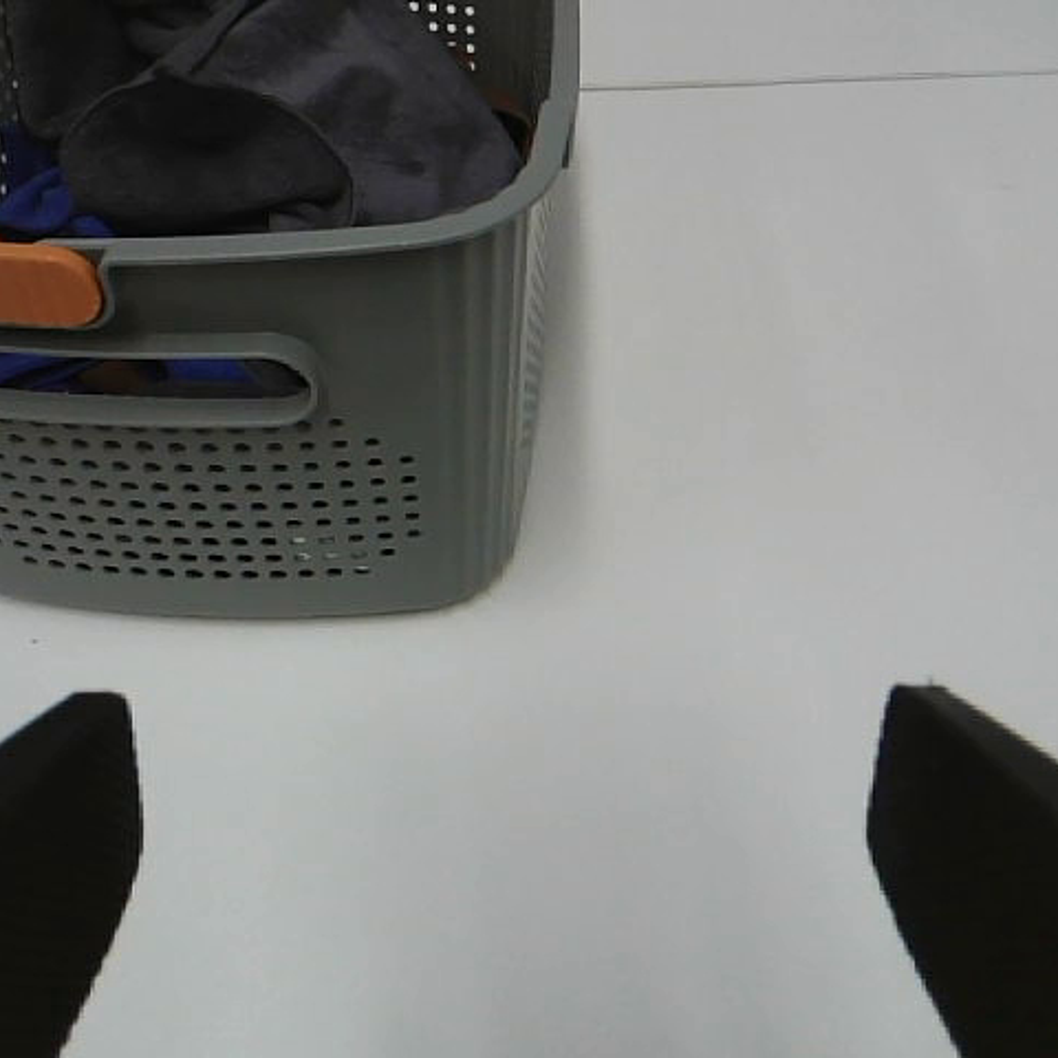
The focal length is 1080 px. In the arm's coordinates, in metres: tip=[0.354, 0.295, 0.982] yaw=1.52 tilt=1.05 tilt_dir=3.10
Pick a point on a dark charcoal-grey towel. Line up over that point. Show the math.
Dark charcoal-grey towel: at (278, 122)
Spot straight below the gripper: below the image
Gap right in the image ≈ -0.088 m
Gap up in the image ≈ 0.332 m
Image right, in the arm's axes = (cos(yaw), sin(yaw)) = (cos(1.52), sin(1.52)) = (0.051, 0.999)
Image up, in the arm's axes = (-sin(yaw), cos(yaw)) = (-0.999, 0.051)
Move = gap right × image right + gap up × image up = -0.088 × (0.051, 0.999) + 0.332 × (-0.999, 0.051) = (-0.336, -0.071) m
New position = tip + move = (0.354, 0.295) + (-0.336, -0.071) = (0.018, 0.224) m
Length of the move = √((-0.336)² + (-0.071)²) = 0.343 m
Lined up to begin with (within 0.02 m)? 0.343 ≥ 0.02, so no
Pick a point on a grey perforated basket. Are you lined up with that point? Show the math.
Grey perforated basket: at (225, 472)
Spot straight below the gripper: below the image
Gap right in the image ≈ -0.089 m
Gap up in the image ≈ 0.174 m
Image right, in the arm's axes = (cos(yaw), sin(yaw)) = (cos(1.52), sin(1.52)) = (0.051, 0.999)
Image up, in the arm's axes = (-sin(yaw), cos(yaw)) = (-0.999, 0.051)
Move = gap right × image right + gap up × image up = -0.089 × (0.051, 0.999) + 0.174 × (-0.999, 0.051) = (-0.178, -0.080) m
New position = tip + move = (0.354, 0.295) + (-0.178, -0.080) = (0.176, 0.215) m
Length of the move = √((-0.178)² + (-0.080)²) = 0.195 m
Lined up (within 0.02 m)? 0.195 ≥ 0.02, so no
